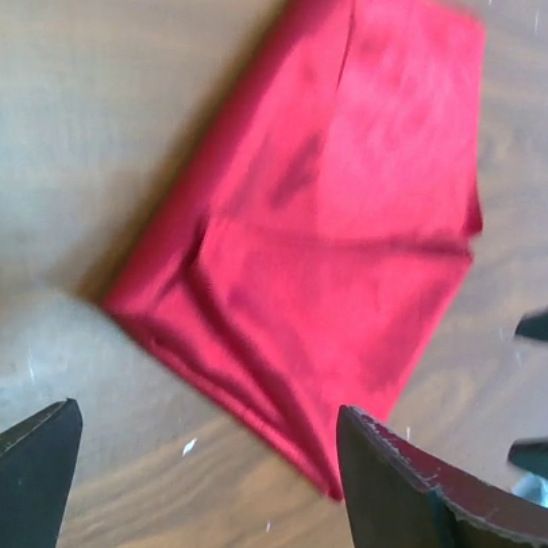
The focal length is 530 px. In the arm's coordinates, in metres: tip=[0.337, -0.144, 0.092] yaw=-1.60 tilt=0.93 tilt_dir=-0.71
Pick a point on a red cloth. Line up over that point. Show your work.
Red cloth: at (290, 280)
Going straight down, the gripper lands at: (79, 361)
Gap right in the picture ≈ 0.121 m
Gap up in the picture ≈ 0.028 m
Picture right, in the arm's axes = (cos(yaw), sin(yaw)) = (cos(-1.60), sin(-1.60)) = (-0.029, -1.000)
Picture up, in the arm's axes = (-sin(yaw), cos(yaw)) = (1.000, -0.029)
Move = gap right × picture right + gap up × picture up = 0.121 × (-0.029, -1.000) + 0.028 × (1.000, -0.029) = (0.024, -0.122) m
New position = tip + move = (0.337, -0.144) + (0.024, -0.122) = (0.361, -0.266) m
Distance to move = √(0.024² + (-0.122)²) = 0.124 m
Lined up to begin with (within 0.02 m)? 0.124 ≥ 0.02, so no
